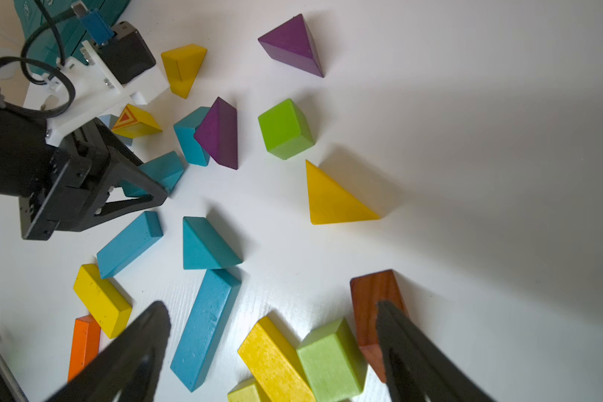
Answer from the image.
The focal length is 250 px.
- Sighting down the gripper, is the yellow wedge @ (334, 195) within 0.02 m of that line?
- no
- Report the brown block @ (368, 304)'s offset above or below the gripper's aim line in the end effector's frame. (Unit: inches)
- It's 2.0 in down.
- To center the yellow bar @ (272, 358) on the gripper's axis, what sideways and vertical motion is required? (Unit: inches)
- The sideways and vertical offset from the gripper's axis to the yellow bar @ (272, 358) is 0.1 in right and 4.0 in down.
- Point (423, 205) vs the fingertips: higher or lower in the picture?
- In the picture, point (423, 205) appears higher than the fingertips.
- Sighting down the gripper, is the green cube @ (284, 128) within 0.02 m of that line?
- no
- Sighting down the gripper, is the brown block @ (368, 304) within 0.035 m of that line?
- no
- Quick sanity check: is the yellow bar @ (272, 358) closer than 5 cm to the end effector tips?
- no
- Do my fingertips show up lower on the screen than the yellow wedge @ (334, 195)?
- Yes.
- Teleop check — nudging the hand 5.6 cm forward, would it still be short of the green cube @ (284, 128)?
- yes
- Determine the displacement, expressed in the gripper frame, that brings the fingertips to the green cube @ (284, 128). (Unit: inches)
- It's 0.4 in right, 1.4 in up and 4.6 in forward in the gripper's frame.
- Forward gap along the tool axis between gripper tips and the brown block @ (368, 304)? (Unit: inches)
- 1.7 in in the pointing direction.
